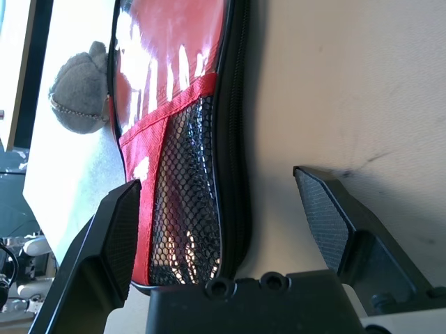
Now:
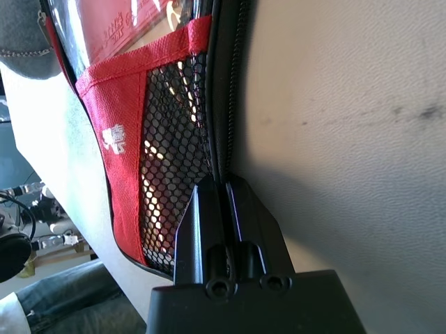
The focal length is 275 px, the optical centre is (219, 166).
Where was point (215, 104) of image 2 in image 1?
moved
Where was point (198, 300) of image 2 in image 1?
on the gripper
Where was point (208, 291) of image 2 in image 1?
on the gripper
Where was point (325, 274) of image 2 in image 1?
on the gripper
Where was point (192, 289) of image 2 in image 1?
on the gripper
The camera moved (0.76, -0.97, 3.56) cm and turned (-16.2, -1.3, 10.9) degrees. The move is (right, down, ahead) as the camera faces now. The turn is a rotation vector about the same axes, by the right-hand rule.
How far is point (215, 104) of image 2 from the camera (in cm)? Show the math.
Same point in image 1: it moved, so can't triangulate
Estimated depth ≈ 11.1 cm
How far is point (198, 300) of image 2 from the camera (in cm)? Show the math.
Same point in image 1: it moves with the camera, so can't triangulate
Estimated depth ≈ 6.0 cm
